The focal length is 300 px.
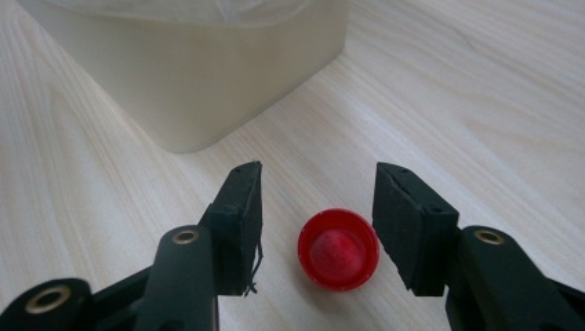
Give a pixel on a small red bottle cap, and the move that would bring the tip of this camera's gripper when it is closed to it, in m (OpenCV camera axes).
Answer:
(338, 248), offset (0.011, 0.029, 0.016)

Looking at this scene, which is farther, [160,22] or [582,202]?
[582,202]

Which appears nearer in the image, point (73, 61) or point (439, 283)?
point (439, 283)

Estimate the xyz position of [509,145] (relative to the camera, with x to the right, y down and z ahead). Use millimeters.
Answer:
(110, -10, 150)

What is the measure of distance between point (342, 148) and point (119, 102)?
108 mm

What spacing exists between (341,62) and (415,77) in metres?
0.046

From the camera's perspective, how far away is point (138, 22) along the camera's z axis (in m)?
0.093

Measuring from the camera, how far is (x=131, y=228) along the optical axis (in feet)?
0.474

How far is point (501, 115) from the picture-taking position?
0.524 feet

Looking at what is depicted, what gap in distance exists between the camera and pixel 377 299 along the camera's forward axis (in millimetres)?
121

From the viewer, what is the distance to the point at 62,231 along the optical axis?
0.147 meters

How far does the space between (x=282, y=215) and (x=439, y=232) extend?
8.2 cm

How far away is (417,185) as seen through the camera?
0.269 ft

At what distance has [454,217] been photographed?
0.069 m

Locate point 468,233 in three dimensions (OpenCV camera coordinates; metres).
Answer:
(0.040, 0.016, 0.068)

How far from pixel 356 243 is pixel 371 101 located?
3.29 inches

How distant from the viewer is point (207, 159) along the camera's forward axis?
0.161 m

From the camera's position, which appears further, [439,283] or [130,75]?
[130,75]
